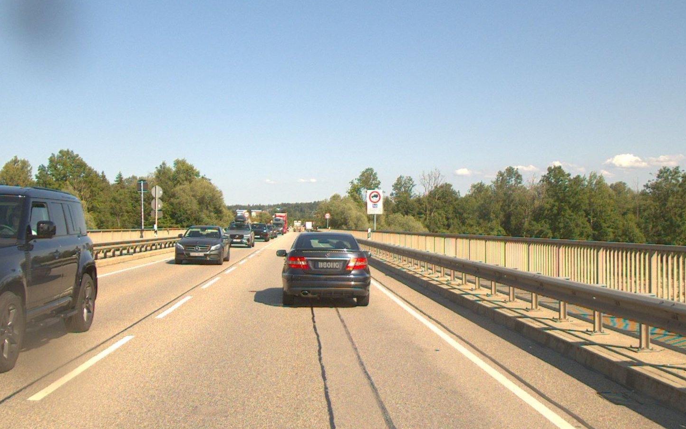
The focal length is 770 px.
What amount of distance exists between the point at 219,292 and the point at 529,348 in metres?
8.83

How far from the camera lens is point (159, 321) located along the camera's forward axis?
1201 cm

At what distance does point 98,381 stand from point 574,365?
5.12 metres

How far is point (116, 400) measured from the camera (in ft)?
21.4

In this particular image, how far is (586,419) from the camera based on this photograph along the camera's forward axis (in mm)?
6153

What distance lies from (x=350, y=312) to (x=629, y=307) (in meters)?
6.05

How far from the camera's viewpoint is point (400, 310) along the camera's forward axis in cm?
1397

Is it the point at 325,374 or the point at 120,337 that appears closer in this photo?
the point at 325,374

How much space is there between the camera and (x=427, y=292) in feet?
58.4

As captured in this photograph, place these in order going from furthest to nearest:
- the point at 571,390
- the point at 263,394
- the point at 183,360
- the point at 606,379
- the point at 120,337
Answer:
the point at 120,337 → the point at 183,360 → the point at 606,379 → the point at 571,390 → the point at 263,394

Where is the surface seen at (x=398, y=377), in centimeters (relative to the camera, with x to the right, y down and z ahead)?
(56, 159, 786)

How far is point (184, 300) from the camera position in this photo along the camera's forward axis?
1510 centimetres

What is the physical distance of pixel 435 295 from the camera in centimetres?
1708

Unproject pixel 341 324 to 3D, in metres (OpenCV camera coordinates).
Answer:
(-0.03, 1.63, 11.97)

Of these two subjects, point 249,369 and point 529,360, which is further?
point 529,360

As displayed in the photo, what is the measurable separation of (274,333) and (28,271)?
369 cm

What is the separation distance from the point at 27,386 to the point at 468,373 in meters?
4.41

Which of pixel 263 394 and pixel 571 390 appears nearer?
pixel 263 394

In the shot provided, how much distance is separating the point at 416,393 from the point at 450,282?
11.4m

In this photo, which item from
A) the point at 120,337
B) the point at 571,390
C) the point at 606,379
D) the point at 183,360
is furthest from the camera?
the point at 120,337

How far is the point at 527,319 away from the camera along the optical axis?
37.6 ft

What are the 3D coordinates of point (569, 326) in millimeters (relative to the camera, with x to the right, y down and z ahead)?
(3043, 1437, 10419)

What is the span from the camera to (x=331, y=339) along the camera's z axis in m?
10.3
